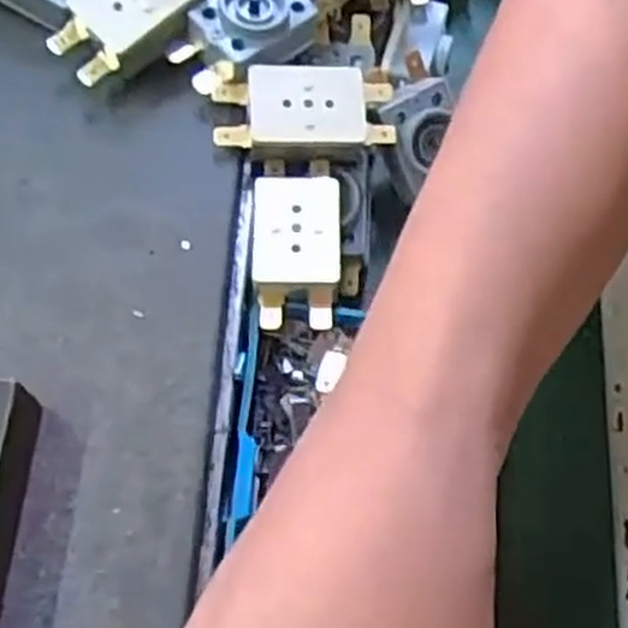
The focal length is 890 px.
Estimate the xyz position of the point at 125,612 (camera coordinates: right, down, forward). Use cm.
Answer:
(-5.1, 8.1, 24.5)

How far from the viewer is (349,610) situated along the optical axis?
161 mm

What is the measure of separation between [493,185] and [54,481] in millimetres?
154

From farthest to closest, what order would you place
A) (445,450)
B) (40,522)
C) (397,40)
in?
(397,40) > (40,522) > (445,450)

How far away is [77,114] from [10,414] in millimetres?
110

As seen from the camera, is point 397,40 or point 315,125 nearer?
point 315,125

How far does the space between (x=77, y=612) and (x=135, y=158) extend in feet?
0.468

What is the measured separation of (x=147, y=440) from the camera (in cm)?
26.2

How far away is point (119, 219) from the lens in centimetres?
28.9

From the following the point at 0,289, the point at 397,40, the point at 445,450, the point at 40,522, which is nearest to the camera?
the point at 445,450

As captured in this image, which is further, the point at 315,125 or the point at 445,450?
the point at 315,125

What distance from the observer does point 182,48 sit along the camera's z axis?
0.988 feet

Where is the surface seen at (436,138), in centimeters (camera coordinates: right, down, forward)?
(4.2, -6.0, 30.7)

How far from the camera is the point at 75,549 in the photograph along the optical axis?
0.252m

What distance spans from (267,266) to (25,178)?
8.6 centimetres

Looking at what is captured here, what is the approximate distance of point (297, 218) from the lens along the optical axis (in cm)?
28.4

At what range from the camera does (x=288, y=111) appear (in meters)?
0.292

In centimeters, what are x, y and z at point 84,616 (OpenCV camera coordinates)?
(-6.2, 8.2, 24.5)

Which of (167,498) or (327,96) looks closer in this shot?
(167,498)

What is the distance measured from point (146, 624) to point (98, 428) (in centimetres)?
5.7

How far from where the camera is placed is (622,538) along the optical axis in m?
0.283

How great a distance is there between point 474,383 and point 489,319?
0.013 m

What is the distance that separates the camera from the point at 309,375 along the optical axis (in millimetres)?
287
